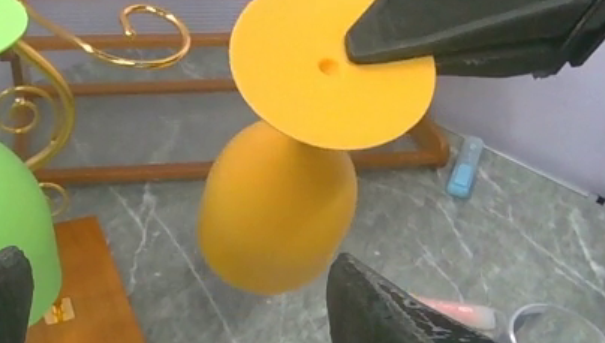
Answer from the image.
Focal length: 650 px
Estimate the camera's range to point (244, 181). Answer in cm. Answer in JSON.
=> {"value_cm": 30.8}
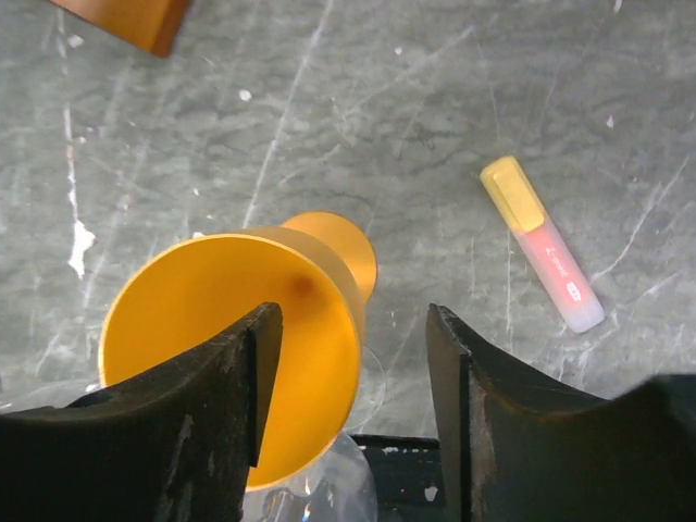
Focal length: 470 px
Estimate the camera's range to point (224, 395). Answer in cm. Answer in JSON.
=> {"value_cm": 9.8}
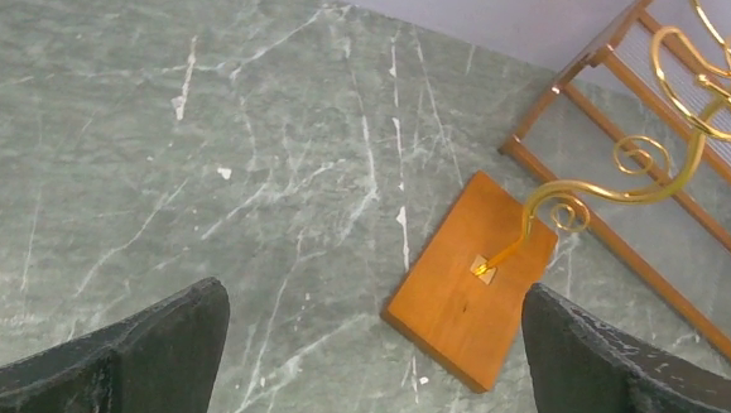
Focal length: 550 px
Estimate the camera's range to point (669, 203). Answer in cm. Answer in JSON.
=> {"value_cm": 74.1}
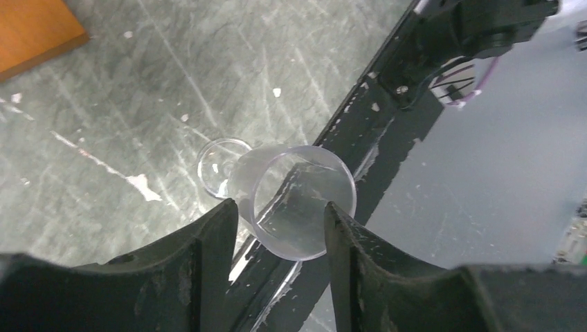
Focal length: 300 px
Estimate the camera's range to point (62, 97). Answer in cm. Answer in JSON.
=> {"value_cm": 27.5}
